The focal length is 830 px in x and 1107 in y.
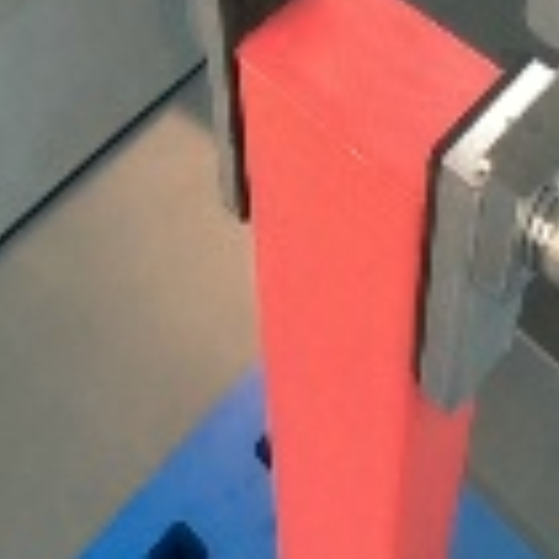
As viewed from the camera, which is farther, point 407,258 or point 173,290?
point 173,290

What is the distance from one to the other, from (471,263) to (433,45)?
0.092 ft

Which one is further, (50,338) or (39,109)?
(39,109)

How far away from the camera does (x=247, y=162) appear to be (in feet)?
0.464

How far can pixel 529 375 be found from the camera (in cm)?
46.7

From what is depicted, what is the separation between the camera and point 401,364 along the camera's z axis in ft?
0.445

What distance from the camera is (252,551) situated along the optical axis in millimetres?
371

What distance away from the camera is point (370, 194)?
4.75 inches

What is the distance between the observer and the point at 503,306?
0.124 m

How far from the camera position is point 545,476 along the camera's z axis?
43.5 cm

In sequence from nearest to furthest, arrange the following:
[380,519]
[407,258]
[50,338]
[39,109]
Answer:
[407,258] → [380,519] → [50,338] → [39,109]

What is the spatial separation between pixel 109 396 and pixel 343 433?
1.105 ft

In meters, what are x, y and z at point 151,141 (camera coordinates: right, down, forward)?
(-0.085, -0.068, 0.578)

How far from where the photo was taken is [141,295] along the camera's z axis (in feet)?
1.680

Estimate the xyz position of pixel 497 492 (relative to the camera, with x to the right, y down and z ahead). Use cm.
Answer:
(11.6, 8.5, 43.1)

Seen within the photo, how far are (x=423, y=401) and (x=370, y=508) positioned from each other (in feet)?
0.098

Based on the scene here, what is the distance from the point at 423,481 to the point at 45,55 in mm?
459

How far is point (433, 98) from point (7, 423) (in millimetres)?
401

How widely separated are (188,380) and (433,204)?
374 mm

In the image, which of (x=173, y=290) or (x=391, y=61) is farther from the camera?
(x=173, y=290)

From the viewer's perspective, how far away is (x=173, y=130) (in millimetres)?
581

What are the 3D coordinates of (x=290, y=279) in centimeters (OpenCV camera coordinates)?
(0.2, 0.0, 14.8)

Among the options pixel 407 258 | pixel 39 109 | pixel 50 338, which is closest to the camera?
pixel 407 258
